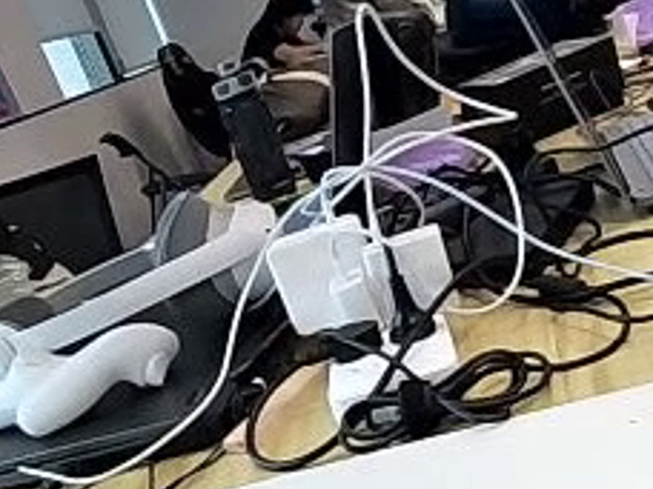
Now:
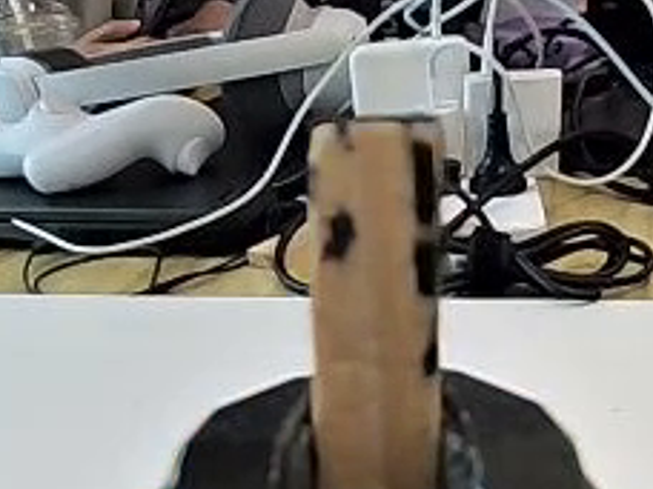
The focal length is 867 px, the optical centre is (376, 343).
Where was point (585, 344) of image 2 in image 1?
[504, 465]
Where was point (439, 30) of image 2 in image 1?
[332, 214]
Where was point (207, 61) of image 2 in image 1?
[149, 286]
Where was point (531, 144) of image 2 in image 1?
[431, 291]
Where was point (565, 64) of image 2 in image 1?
[445, 209]
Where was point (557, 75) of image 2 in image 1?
[435, 231]
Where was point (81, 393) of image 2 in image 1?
out of view
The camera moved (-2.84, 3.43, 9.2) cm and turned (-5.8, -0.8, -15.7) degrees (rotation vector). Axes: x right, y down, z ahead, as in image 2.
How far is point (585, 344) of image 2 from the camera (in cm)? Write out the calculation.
Match in image 1: (504, 465)
Lens distortion: small
With the camera's turn undone = (504, 465) rotated by (5.8, 0.8, 15.7) degrees = (489, 409)
Shift in x = 489 - 585 = -96 px
Pixels from centre = 489 - 376 = 113 px
Depth = (focal length * move right - pixels from centre * move ahead) / shift = (867 * (-2.84) - 113 * 9.2) / (-96) = (-2462.28 - 1039.6) / (-96) = -3501.88 / (-96) = 36.5 cm
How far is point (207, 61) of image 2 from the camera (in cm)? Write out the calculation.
Match in image 1: (149, 286)
Lens distortion: small
With the camera's turn undone = (149, 286) rotated by (5.8, 0.8, 15.7) degrees = (195, 140)
Shift in y = 140 - 61 = 79 px
Pixels from centre = 140 - 343 = -203 px
Depth = (focal length * move down - pixels from centre * move ahead) / shift = (867 * 3.43 - (-203) * 9.2) / 79 = (2973.81 - (-1867.6)) / 79 = 4841.41 / 79 = 61.3 cm
